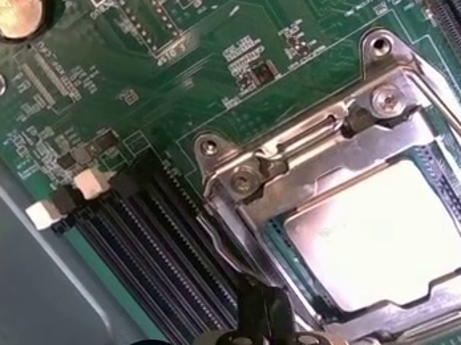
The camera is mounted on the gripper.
To make the centring error on the socket worse, should the camera be rotated right or left?
Left.
Dragging the cpu to the right in the image: toward the centre or away from the centre?
Away from the centre.
